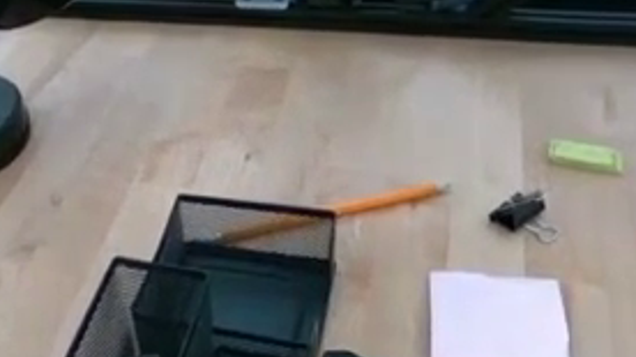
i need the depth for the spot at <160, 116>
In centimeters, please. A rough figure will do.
It's about 63 centimetres away.
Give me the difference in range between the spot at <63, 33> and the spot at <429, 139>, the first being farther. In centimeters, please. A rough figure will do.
by 12 centimetres
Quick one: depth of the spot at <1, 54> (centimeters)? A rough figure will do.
The camera is 70 centimetres from the spot at <1, 54>.
